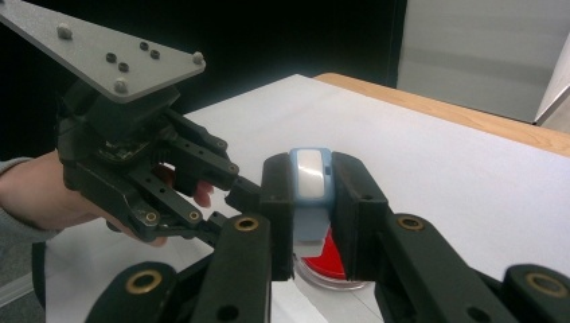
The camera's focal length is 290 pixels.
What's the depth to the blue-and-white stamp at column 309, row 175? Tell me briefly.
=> Looking through the camera, the blue-and-white stamp at column 309, row 175 is about 9.1 centimetres away.
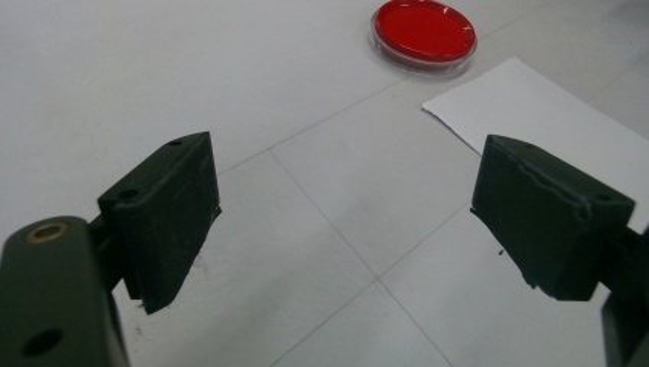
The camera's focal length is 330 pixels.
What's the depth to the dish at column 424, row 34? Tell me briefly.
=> Looking through the camera, the dish at column 424, row 34 is about 24.6 centimetres away.
